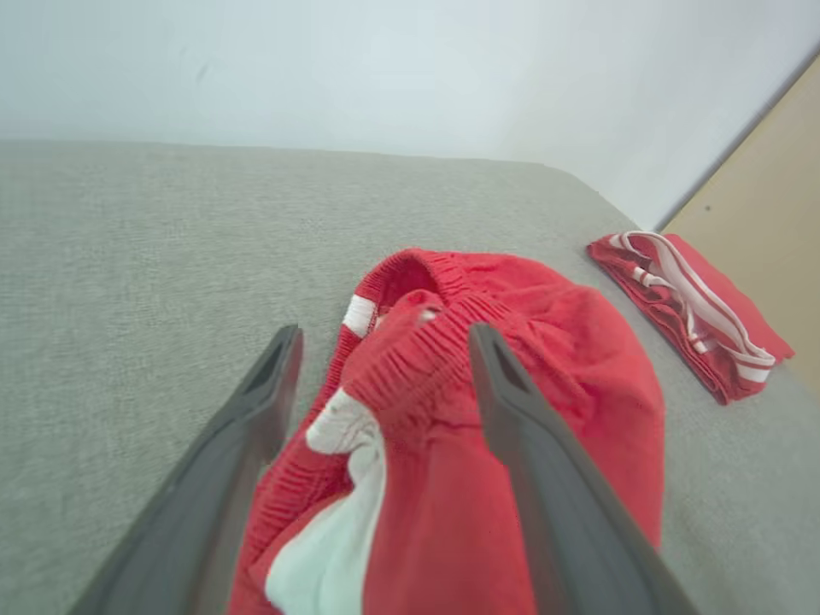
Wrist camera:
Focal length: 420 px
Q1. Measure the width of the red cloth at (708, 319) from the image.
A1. 6.3 centimeters.

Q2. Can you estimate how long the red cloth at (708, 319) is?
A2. 14.8 centimeters.

